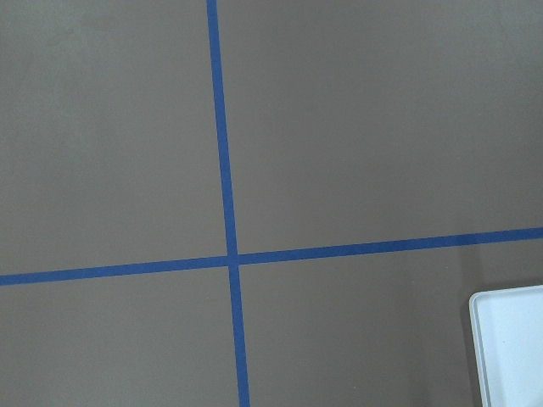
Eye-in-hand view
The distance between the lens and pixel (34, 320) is 15.5 inches.
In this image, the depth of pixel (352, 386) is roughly 14.5 inches.
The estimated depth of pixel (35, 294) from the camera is 15.5 inches.
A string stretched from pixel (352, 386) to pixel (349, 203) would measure 6.7 inches.
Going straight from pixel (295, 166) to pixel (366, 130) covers 3.1 inches.
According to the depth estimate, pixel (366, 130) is 15.1 inches from the camera.
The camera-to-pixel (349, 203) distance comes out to 15.0 inches.
